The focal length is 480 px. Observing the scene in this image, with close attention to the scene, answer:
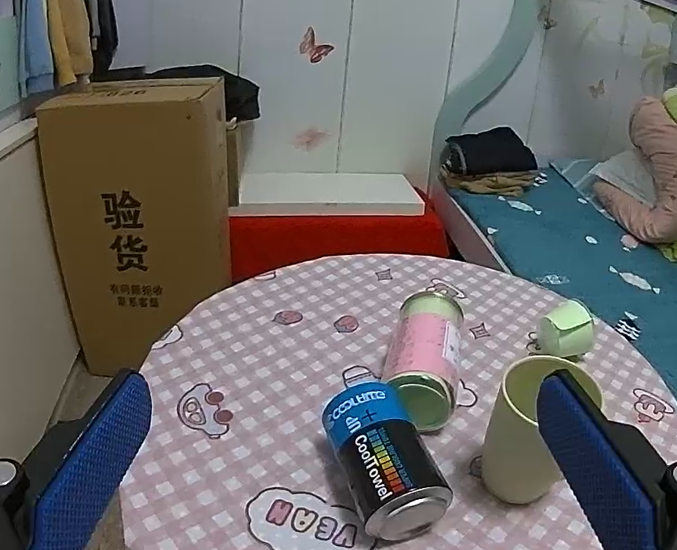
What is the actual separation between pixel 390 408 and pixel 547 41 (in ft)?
6.16

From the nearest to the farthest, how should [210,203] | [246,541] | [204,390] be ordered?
1. [246,541]
2. [204,390]
3. [210,203]

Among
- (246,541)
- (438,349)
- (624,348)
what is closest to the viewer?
(246,541)

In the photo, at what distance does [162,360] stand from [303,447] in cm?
18.3

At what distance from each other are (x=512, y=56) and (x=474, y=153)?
46.5cm

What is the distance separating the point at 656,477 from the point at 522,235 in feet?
4.80

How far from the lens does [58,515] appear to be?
65 millimetres

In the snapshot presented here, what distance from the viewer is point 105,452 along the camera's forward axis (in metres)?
0.09

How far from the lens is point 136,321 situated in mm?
1305

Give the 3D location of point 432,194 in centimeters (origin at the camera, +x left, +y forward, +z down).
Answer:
(-37.8, 190.6, -31.9)

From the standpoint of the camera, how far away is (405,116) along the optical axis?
182.4cm

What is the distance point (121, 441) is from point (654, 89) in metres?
2.49

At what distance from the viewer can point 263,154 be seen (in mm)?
1841

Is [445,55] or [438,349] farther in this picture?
[445,55]

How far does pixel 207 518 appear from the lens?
328mm

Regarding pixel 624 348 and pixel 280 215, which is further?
pixel 280 215

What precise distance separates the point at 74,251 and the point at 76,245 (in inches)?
0.76

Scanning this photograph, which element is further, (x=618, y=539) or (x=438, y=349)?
(x=438, y=349)

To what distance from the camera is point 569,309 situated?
1.614 feet

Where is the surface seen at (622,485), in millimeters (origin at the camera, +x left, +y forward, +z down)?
(-49, 68, 38)

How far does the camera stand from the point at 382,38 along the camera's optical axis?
65.06 inches

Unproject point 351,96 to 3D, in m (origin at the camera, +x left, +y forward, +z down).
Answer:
(-0.048, 1.764, -0.677)

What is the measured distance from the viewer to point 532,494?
13.20 inches
